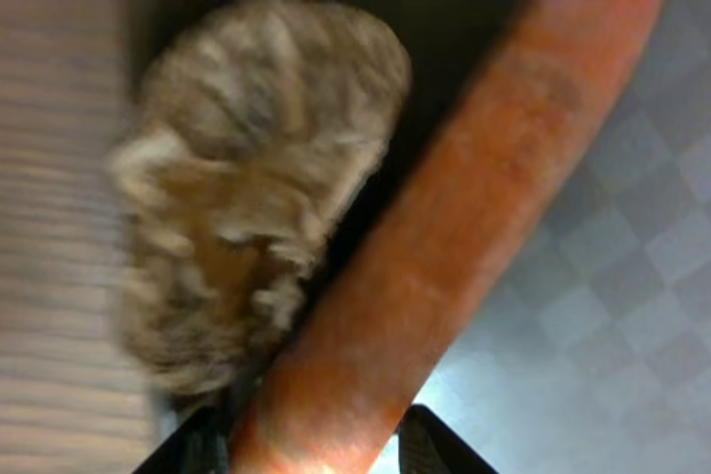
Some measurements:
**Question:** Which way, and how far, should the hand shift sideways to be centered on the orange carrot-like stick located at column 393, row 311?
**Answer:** Maybe 1.5cm to the right.

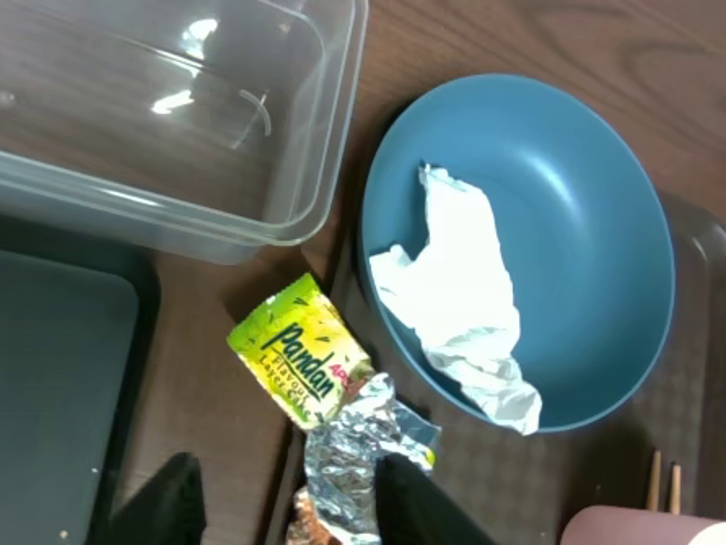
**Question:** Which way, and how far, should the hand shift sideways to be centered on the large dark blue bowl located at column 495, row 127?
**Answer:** Maybe 12.9cm to the right.

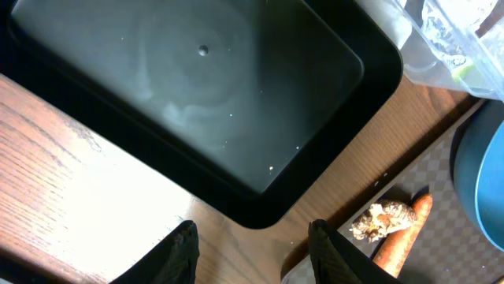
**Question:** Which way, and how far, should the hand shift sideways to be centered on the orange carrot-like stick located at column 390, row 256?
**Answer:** Maybe 14.8cm to the right.

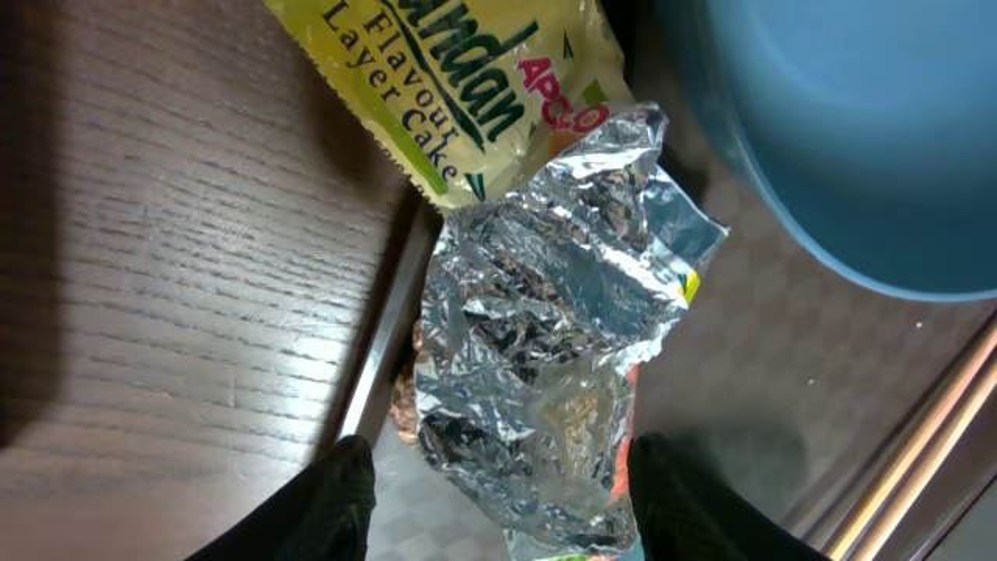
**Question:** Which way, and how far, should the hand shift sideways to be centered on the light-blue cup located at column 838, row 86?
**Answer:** Maybe 9.9cm to the right.

